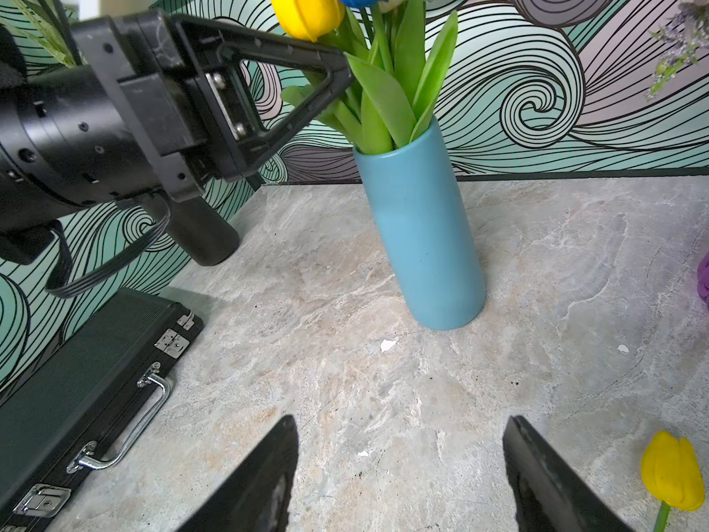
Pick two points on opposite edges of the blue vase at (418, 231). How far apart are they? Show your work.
Real size ≈ 8.2 cm
Endpoints: (383, 243), (466, 216)
Size in pixels = √((466 − 383)² + (243 − 216)²) = 87 px
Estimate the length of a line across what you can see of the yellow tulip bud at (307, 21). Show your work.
Real size ≈ 3.3 cm
Endpoints: (279, 21), (341, 21)
Size in pixels = 341 − 279 = 62 px
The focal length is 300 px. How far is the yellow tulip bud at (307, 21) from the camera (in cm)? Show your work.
Depth = focal length × real size ÷ size in pixels = 300 × 3.3 ÷ 62 = 16.0 cm
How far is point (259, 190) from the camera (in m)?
0.806
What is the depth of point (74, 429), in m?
0.375
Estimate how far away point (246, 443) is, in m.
0.356
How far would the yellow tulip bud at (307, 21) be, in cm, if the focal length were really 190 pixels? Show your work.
Depth = focal length × real size ÷ size in pixels = 190 × 3.3 ÷ 62 = 10.1 cm
